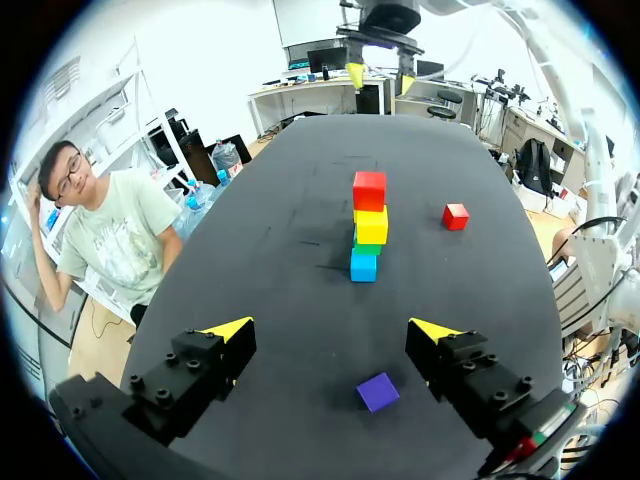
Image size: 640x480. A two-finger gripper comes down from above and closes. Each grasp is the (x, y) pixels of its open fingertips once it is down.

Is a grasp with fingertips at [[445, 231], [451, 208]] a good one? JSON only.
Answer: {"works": true}

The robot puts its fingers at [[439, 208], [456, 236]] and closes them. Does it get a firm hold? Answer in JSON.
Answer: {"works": true}

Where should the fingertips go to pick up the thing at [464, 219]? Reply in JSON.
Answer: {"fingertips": [[437, 205], [464, 239]]}

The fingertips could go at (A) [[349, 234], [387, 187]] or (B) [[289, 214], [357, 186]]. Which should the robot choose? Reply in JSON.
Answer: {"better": "A", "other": "slips"}

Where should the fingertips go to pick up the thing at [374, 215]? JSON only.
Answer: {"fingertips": [[343, 209], [396, 210]]}

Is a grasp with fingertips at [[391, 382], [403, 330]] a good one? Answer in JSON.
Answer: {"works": false, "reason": "finger_hits_object"}

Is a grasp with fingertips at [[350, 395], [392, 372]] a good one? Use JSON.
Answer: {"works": true}

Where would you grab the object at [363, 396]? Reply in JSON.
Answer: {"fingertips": [[353, 404], [399, 379]]}

